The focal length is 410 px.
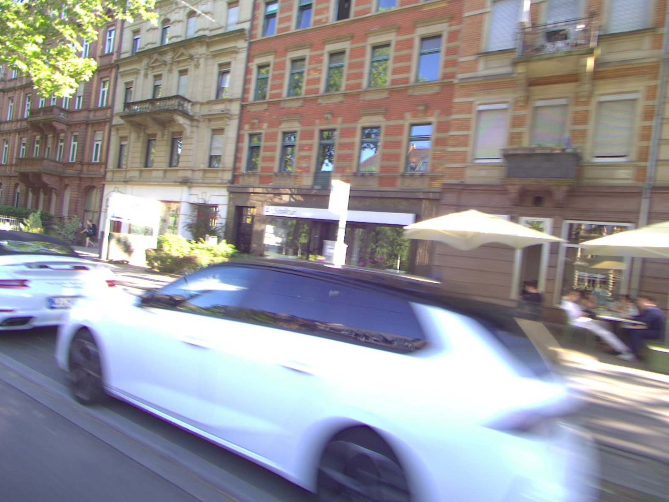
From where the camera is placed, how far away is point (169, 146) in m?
24.9

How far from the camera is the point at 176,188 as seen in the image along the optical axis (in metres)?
24.0

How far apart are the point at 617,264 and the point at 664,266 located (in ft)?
19.1

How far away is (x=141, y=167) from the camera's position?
2616 cm

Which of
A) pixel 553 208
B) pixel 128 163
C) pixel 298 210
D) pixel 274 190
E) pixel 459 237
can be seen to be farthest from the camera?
pixel 128 163

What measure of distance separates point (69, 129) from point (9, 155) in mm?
10293

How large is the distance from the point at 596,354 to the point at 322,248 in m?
12.3

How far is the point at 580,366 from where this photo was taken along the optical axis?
7.14 m

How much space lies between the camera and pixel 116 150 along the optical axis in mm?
28102

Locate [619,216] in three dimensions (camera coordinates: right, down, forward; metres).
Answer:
(8.94, -1.03, 12.80)

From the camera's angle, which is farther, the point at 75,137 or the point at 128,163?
the point at 75,137

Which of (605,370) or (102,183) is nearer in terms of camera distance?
(605,370)

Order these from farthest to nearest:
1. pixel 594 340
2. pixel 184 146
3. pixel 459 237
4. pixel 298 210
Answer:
pixel 184 146 > pixel 298 210 > pixel 459 237 > pixel 594 340

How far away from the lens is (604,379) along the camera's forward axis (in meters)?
6.37

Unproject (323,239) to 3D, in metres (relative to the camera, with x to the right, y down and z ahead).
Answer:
(-0.52, -0.52, 18.88)

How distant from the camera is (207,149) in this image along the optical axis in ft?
76.4

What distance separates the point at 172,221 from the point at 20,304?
21.8 metres

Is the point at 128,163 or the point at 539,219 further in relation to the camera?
the point at 128,163

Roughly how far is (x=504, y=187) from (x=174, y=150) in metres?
19.5

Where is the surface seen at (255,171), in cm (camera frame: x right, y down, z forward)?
(-412, -399, 2172)

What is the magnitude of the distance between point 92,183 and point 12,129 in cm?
1437

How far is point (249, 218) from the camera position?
23.1 metres

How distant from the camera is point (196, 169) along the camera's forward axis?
23430mm
